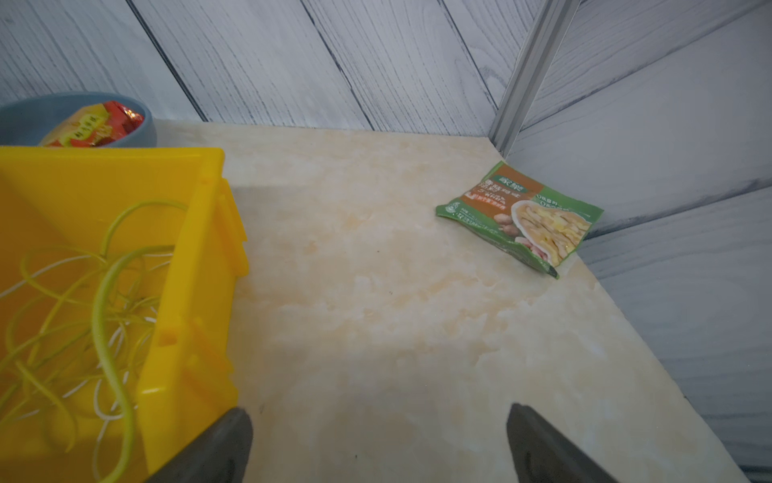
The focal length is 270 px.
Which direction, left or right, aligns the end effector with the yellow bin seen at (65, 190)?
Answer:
For the yellow bin, it's left.
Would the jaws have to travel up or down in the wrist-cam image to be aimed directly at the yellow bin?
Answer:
In the picture, up.
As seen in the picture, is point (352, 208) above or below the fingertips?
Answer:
Point (352, 208) appears above the fingertips in the picture.
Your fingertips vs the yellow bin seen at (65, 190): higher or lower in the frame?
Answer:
The fingertips are lower in the frame.
